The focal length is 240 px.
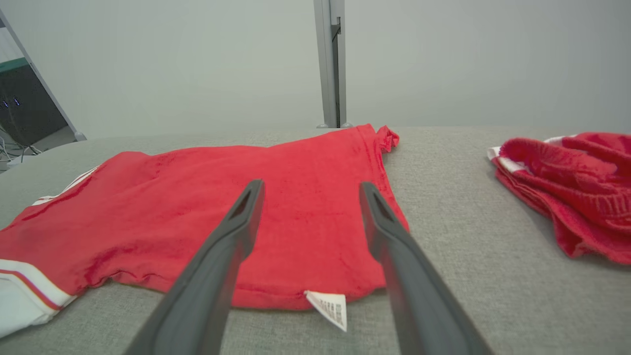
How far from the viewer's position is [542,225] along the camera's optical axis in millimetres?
191

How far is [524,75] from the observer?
0.54 meters

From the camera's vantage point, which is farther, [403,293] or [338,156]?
[338,156]

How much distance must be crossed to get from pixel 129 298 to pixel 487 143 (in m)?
0.41

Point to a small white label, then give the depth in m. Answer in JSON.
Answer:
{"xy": [326, 306], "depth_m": 0.140}

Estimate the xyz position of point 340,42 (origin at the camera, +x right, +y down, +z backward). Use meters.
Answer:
(0.059, -0.319, -0.581)

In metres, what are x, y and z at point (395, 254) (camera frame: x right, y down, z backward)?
(0.024, 0.024, -0.073)

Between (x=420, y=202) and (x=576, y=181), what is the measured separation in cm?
11.1

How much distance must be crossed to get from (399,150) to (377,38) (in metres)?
0.38

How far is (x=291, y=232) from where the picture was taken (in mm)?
192

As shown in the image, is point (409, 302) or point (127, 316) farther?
point (127, 316)

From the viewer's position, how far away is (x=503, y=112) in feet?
1.94

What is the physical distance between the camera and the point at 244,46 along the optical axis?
62.4 cm

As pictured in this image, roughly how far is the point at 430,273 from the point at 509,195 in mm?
217

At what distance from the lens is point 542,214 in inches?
7.82

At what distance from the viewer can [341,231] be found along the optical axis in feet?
0.60

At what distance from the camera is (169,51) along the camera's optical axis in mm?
663

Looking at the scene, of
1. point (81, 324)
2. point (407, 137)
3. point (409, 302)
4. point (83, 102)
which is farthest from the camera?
point (83, 102)
